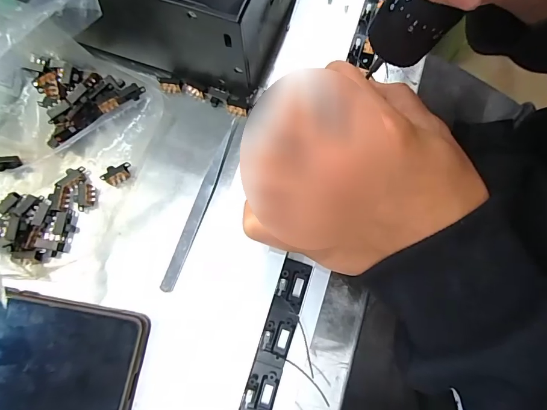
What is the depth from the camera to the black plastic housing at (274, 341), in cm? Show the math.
Opposite edges: (285, 309), (267, 364)
Actual span across the line of sight ≈ 3.2 cm
Span in the image = √((285 − 267)² + (364 − 309)²) = 58 px
Focal length ≈ 350 px
Distance = focal length × actual span ÷ span in the image = 350 × 3.2 ÷ 58 = 19.3 cm
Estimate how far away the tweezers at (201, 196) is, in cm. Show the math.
Opposite edges: (237, 118), (164, 292)
Actual span across the line of sight ≈ 13.3 cm
Span in the image = √((237 − 164)² + (292 − 118)²) = 189 px
Distance = focal length × actual span ÷ span in the image = 350 × 13.3 ÷ 189 = 24.6 cm
